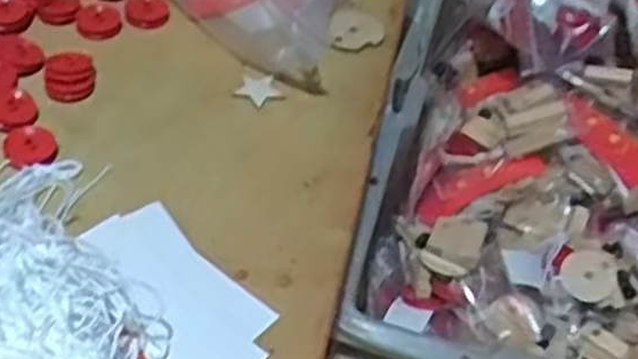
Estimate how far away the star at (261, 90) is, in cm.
50.7
